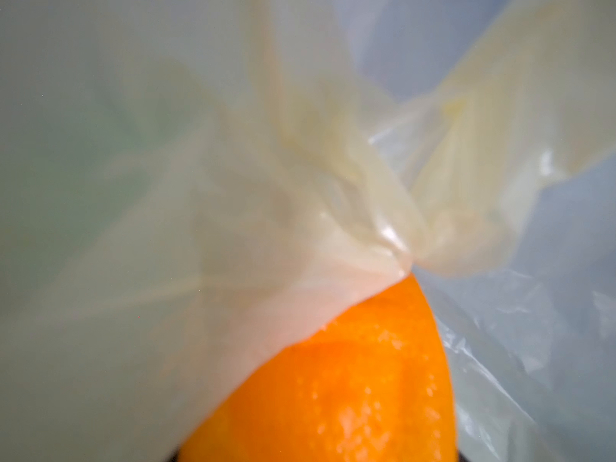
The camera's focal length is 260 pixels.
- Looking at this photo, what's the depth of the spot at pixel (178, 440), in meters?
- 0.061 m
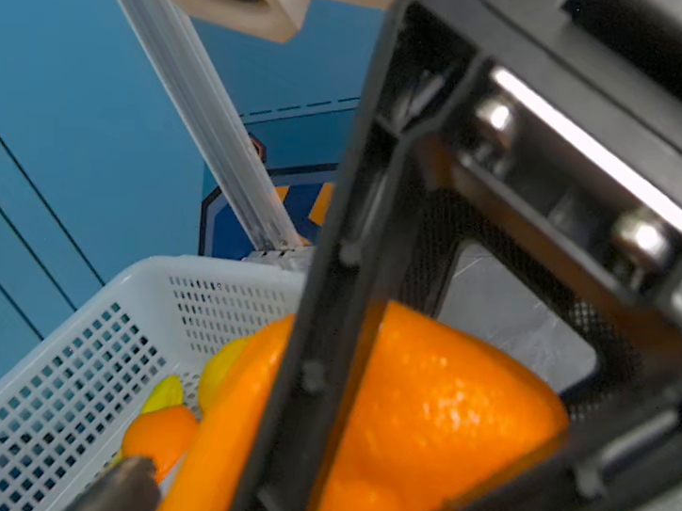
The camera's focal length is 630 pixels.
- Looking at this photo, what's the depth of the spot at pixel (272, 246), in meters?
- 0.886 m
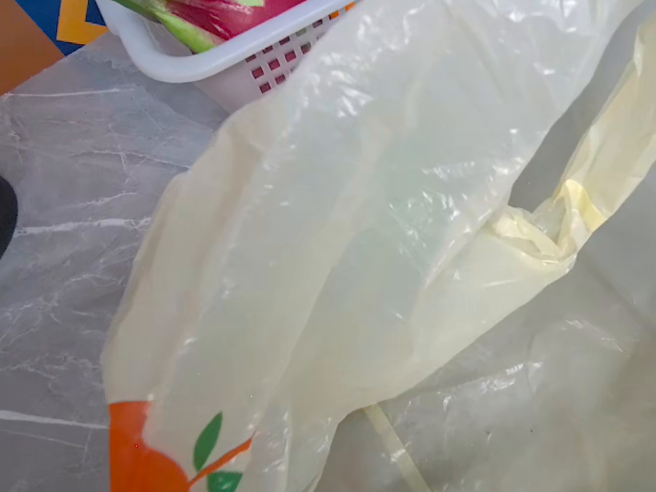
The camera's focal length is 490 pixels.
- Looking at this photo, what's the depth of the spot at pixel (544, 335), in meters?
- 0.259 m
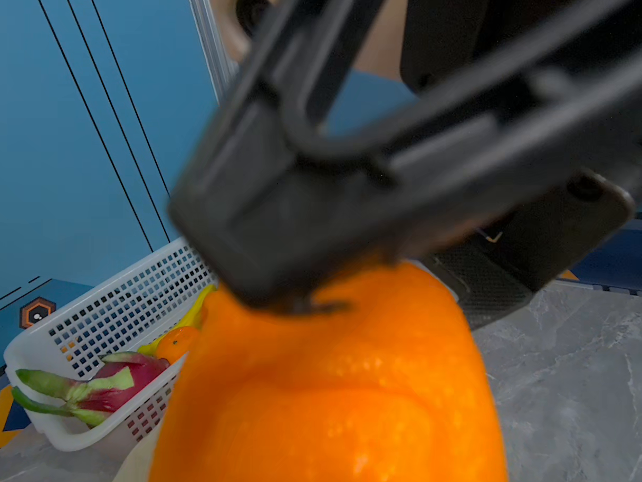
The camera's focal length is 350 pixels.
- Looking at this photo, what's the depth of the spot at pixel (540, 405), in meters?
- 0.372 m
